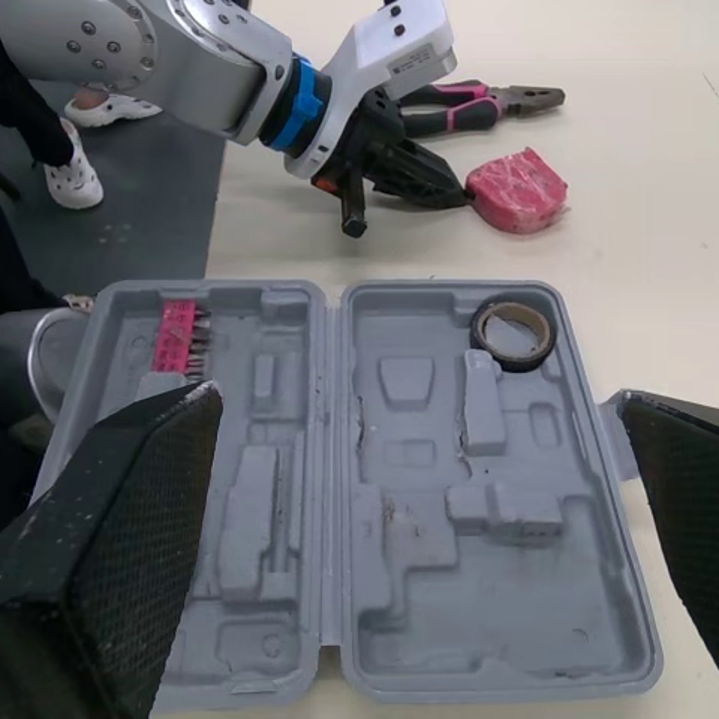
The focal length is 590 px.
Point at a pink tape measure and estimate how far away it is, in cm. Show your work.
Position in the image: (519, 190)
Edges: (486, 162), (548, 225)
Apparent span = √((548 − 486)² + (225 − 162)²) = 88 px
True span ≈ 5.8 cm
Distance from the camera = focal length × true span / apparent span = 590 × 5.8 / 88 = 38.9 cm
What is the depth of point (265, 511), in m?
0.243
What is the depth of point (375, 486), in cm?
25.6
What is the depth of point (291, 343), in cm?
30.3
